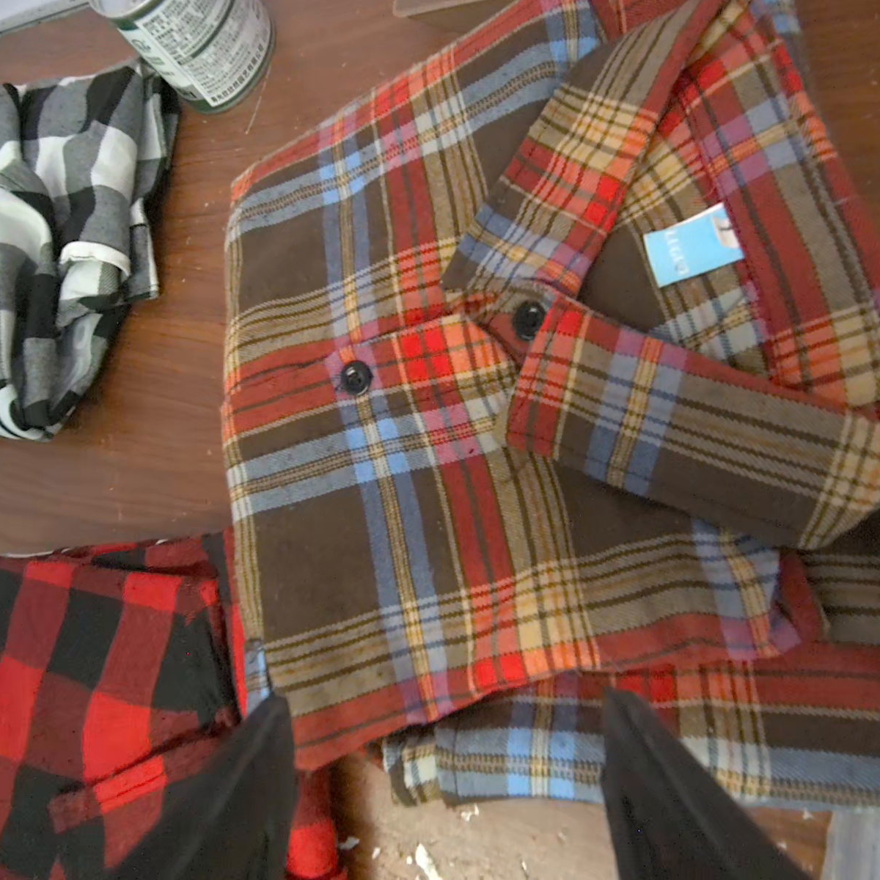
end effector approach offset of the brown-orange plaid shirt at (429, 457) = 0.115m.
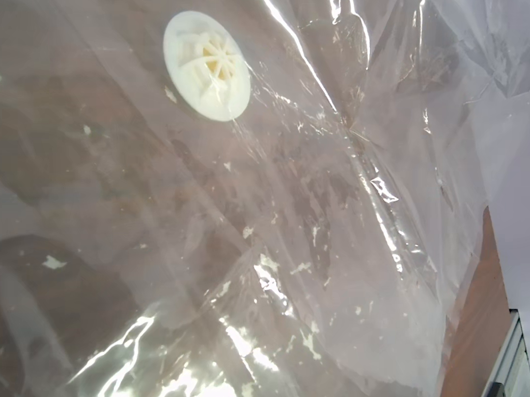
end effector approach offset of the valve = 0.114m.
